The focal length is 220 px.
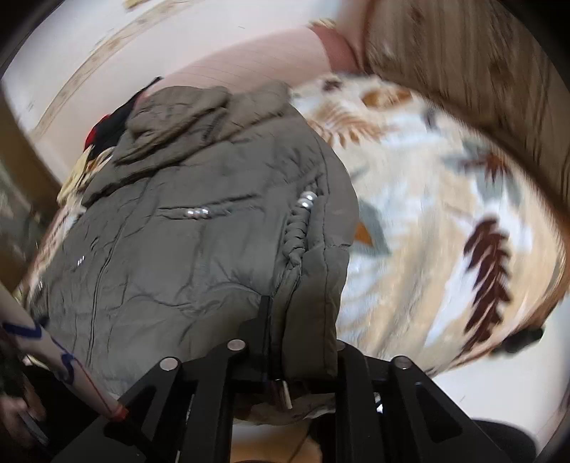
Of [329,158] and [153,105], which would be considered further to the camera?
[153,105]

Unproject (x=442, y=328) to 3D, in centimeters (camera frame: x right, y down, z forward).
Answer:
(11.0, 5.6, 11.2)

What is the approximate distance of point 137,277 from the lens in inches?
6.57

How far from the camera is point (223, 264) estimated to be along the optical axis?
0.145 m

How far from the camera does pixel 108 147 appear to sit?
618mm

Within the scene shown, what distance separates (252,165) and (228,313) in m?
0.151

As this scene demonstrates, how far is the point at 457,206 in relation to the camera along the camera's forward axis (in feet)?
0.482

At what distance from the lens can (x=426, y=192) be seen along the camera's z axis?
165 millimetres

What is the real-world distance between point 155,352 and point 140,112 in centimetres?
46.1

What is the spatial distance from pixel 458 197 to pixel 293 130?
0.193 meters

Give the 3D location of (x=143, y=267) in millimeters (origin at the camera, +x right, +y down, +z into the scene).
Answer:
(-127, 20, 172)

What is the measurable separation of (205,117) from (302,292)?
342mm

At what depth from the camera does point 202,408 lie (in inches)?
1.81

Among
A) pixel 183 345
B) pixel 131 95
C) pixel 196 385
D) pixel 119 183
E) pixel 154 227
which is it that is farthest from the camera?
pixel 131 95

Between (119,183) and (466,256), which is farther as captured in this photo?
(119,183)

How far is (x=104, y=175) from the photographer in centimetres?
32.9

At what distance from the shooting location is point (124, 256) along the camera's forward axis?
18.9 cm

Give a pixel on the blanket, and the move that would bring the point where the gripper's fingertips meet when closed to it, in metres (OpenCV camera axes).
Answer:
(445, 220), offset (0.134, -0.058, 0.014)
